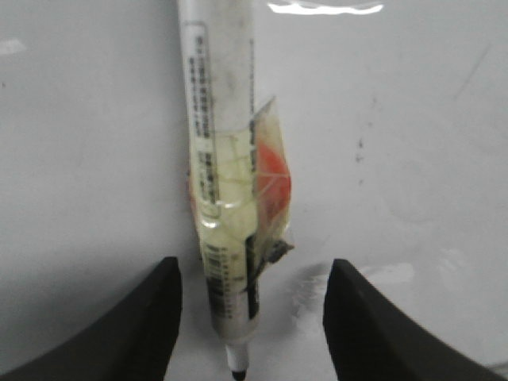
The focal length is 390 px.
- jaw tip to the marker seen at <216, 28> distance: 2.9 in
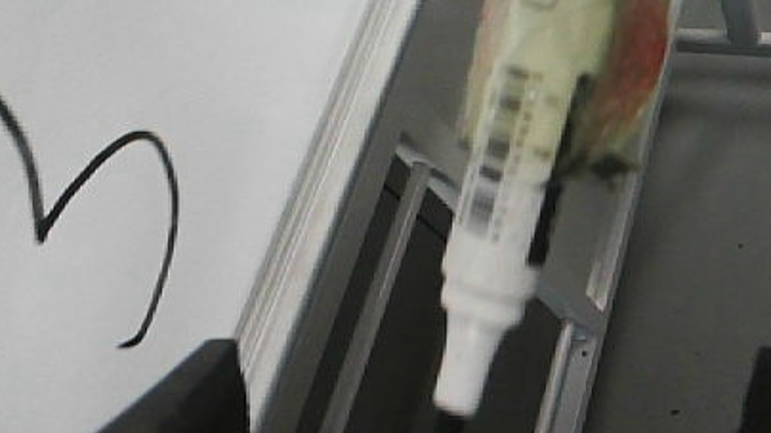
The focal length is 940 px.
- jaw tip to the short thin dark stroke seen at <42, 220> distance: 8.1 in
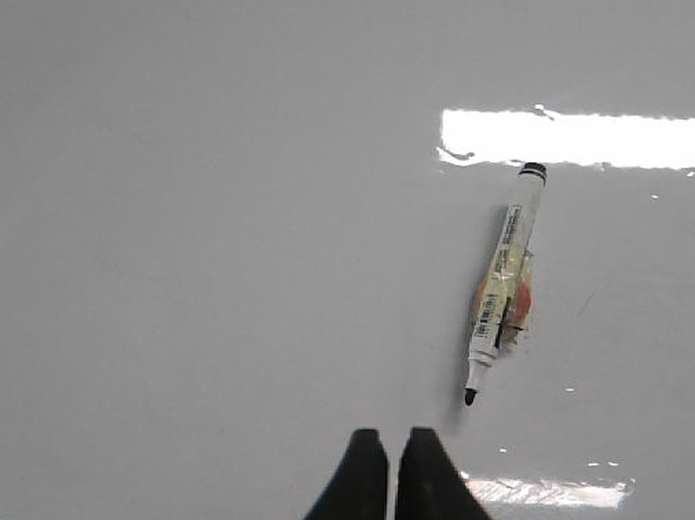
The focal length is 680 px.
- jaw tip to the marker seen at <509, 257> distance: 9.7 in
